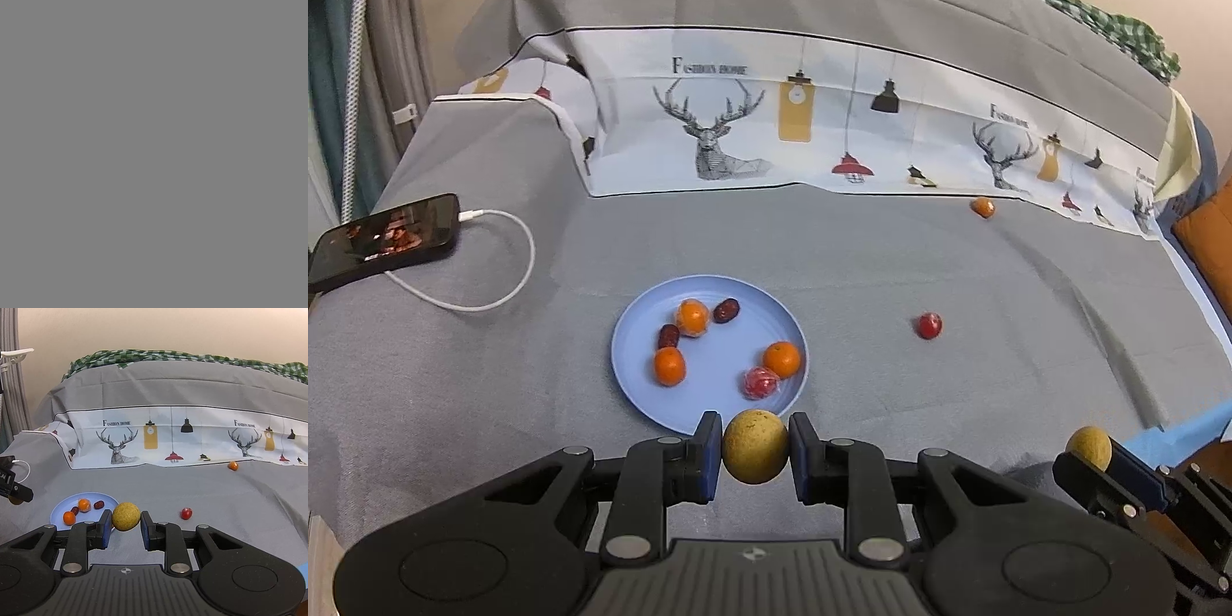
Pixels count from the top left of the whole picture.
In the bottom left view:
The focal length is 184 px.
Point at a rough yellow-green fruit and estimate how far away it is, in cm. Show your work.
Position in the image: (126, 516)
Edge pixels: (126, 502), (126, 531)
Size in the image = 531 - 502 = 29 px
Actual size: about 2.2 cm
Distance = focal length * actual size / size in the image = 184 * 2.2 / 29 = 14.0 cm
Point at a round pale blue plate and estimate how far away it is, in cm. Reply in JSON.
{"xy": [60, 508], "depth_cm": 50.9}
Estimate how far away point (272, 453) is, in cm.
69.9
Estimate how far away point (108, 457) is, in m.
0.805
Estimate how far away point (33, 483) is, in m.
0.518
